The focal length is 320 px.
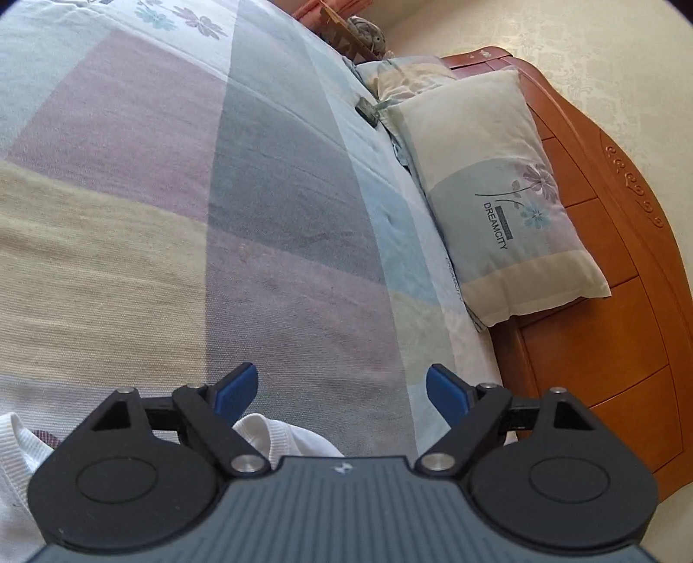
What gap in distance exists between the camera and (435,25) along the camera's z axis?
1.352 metres

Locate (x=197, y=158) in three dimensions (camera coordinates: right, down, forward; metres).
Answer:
(-0.126, -0.116, 0.244)

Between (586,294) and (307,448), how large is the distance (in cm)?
68.7

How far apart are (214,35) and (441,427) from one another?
0.663 metres

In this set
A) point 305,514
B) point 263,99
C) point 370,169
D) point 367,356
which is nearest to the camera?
point 305,514

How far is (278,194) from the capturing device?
312 millimetres

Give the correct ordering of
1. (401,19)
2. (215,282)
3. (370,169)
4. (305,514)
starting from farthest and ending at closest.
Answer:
(401,19) > (370,169) > (215,282) > (305,514)

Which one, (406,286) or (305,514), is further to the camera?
(406,286)

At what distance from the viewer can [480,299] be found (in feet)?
2.120

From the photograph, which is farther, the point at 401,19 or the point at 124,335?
the point at 401,19

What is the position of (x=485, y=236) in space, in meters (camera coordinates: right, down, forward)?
(0.301, -0.117, 0.626)

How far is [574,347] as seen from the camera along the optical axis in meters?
0.640

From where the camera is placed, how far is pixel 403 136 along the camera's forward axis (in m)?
0.800

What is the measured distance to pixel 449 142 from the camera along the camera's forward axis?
26.77 inches

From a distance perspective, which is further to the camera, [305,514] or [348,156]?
[348,156]

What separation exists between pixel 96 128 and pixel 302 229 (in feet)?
0.725

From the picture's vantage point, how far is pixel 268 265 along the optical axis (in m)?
0.264

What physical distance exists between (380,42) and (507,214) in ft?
3.797

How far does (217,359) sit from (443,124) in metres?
0.751

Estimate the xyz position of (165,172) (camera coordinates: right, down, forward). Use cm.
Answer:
(-13.8, -9.3, 21.3)

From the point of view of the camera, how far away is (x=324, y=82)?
64.1 centimetres

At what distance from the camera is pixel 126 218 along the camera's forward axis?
0.175m

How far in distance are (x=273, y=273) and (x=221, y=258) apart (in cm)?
5.0
